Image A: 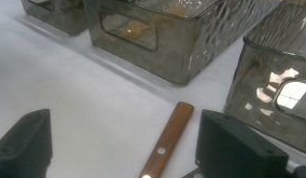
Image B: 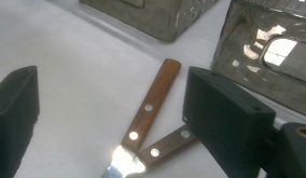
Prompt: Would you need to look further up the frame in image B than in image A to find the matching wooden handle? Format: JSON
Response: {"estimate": "yes"}

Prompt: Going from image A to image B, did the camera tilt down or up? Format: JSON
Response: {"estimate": "down"}

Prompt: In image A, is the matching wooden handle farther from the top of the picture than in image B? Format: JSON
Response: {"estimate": "yes"}

